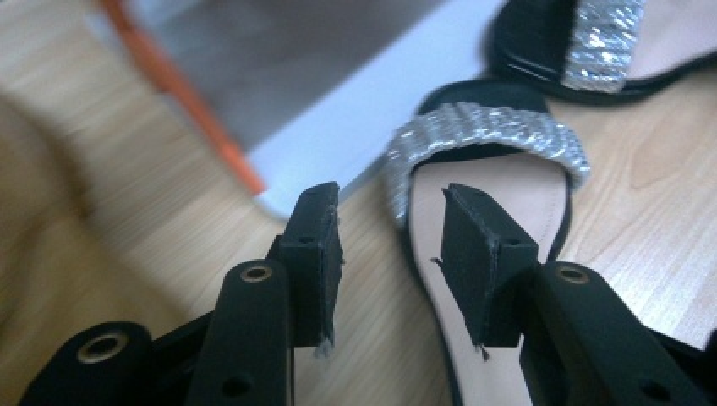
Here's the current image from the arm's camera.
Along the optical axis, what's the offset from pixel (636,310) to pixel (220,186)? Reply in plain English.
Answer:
by 4.4 cm
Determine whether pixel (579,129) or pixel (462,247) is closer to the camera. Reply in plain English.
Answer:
Looks like pixel (462,247).
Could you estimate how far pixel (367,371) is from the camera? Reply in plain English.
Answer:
Its depth is about 16.6 cm.
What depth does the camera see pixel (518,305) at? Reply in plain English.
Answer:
Its depth is about 7.7 cm.
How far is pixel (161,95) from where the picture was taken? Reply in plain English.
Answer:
The depth is 25.3 cm.
